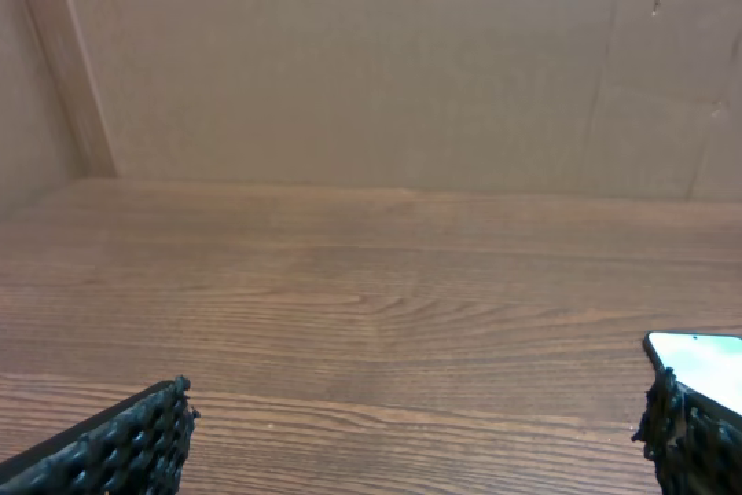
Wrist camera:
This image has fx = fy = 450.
Left/right offset of the phone with respect to the end effector?
[1] left 23 cm
[2] right 23 cm
Answer:
2
Ignoring left-right and up-down, how far ahead of the fingers along the approach axis is the phone?
[1] 9 cm
[2] 18 cm
Answer:
2
